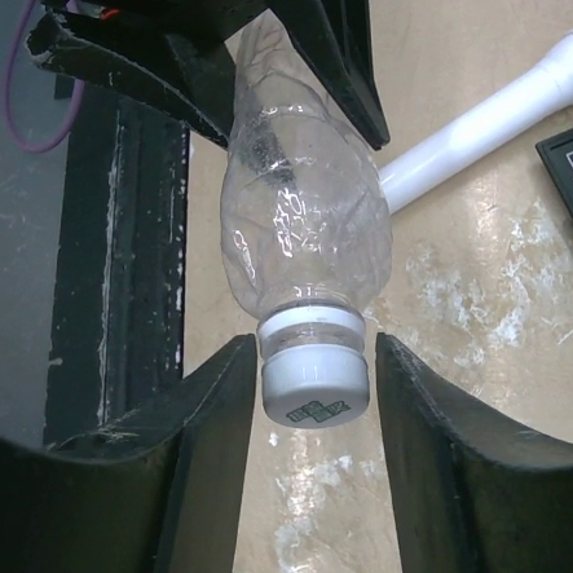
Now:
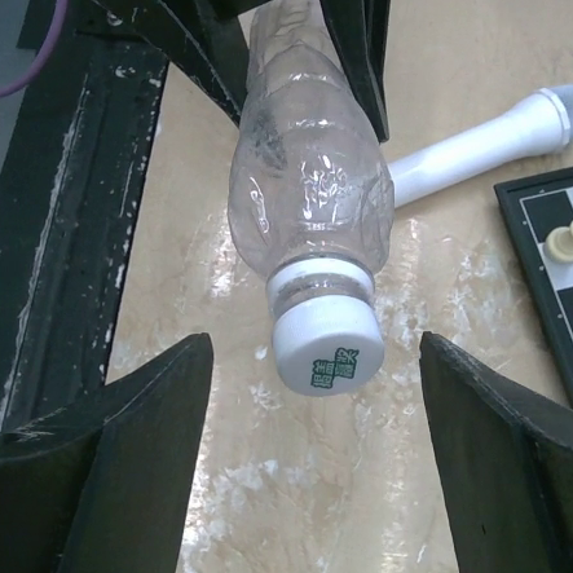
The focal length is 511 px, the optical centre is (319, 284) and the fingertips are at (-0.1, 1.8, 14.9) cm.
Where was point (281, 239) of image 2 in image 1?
[267, 286]
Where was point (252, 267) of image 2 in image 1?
[248, 311]
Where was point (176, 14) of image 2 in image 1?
[150, 69]
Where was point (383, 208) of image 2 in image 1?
[374, 230]
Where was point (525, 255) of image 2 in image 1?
out of view
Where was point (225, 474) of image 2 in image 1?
[304, 473]
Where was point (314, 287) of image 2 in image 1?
[296, 337]
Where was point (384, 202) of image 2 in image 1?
[377, 222]
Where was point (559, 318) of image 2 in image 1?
out of view
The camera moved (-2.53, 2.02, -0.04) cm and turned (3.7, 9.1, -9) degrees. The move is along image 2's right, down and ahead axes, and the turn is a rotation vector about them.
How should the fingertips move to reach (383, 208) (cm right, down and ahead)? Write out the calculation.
In image 1: (374, 230)
Lens distortion: small
Without the rotation = (374, 230) rotated by (-3.7, -9.1, 9) degrees = (298, 266)
Shift in x = 298 - 383 = -85 px
Pixels from centre = 298 - 319 = -21 px
Depth = (focal length * move right - pixels from centre * move ahead) / shift = (511 * (-2.53) - (-21) * (-0.04)) / (-85) = (-1292.83 - 0.84) / (-85) = -1293.67 / (-85) = 15.2 cm
Right of the camera = (x - centre x) * depth / focal length = (383 - 319) * 15.2 / 511 = 1.9 cm
Down from the camera = (y - centre y) * depth / focal length = (208 - 284) * 15.2 / 511 = -2.3 cm
From the fingertips = (right, down, depth) - fingertips = (1.9, -2.3, 15.2) - (-0.1, 1.8, 14.9) = (2.0, -4.1, 0.3) cm
Between the fingers? no
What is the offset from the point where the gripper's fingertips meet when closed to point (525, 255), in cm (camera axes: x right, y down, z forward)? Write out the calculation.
In image 1: out of view, so can't triangulate
Depth ~ 35.9 cm
Right of the camera = (x - centre x) * depth / focal length = (525 - 319) * 35.9 / 511 = 14.5 cm
Down from the camera = (y - centre y) * depth / focal length = (255 - 284) * 35.9 / 511 = -2.0 cm
From the fingertips = (right, down, depth) - fingertips = (14.5, -2.0, 35.9) - (-0.1, 1.8, 14.9) = (14.6, -3.8, 21.0) cm
Between the fingers? no
